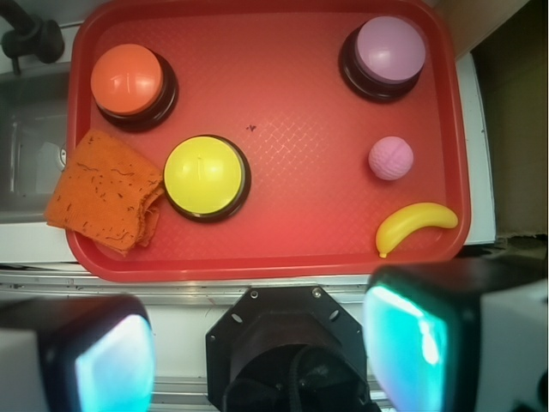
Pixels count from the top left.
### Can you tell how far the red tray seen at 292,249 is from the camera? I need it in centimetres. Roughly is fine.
30 centimetres from the camera.

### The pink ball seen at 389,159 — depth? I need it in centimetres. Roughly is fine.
26 centimetres or so.

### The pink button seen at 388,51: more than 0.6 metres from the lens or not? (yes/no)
no

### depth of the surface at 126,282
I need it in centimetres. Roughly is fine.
The camera is 28 centimetres from the surface at 126,282.

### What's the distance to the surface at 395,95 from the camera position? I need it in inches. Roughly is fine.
I'd estimate 12 inches.

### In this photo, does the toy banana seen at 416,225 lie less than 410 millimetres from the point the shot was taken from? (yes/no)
yes

